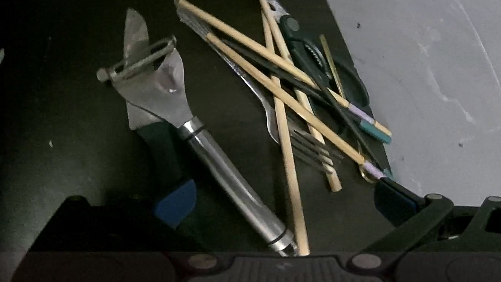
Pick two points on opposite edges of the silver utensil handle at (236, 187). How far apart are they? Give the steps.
Real size ~ 1.4 cm
Endpoints: (227, 195), (245, 180)
Size in the image = sqrt((245 - 227)**2 + (195 - 180)**2) = 23 px
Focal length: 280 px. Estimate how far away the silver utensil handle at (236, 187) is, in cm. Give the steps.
Distance = focal length * real size / size in the image = 280 * 1.4 / 23 = 17.0 cm
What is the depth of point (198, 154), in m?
0.16
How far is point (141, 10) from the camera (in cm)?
18.1
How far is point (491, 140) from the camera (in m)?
0.20
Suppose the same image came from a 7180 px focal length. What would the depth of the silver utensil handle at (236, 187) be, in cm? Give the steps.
Distance = focal length * real size / size in the image = 7180 * 1.4 / 23 = 437.0 cm
